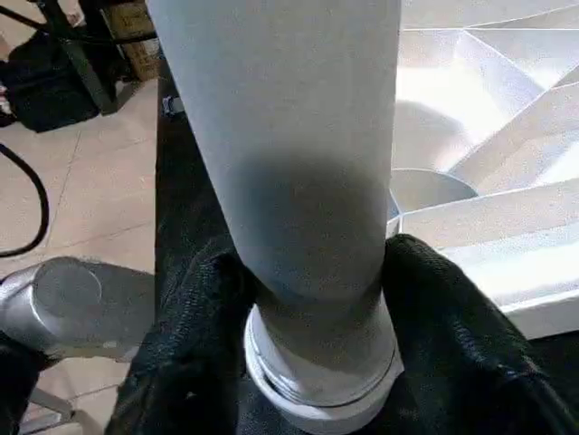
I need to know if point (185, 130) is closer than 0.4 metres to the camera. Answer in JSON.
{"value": true}
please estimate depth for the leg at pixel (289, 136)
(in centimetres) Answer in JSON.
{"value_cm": 6.1}
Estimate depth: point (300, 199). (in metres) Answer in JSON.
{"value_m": 0.070}
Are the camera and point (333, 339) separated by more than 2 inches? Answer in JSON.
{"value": true}
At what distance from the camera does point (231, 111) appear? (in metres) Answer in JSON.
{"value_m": 0.061}
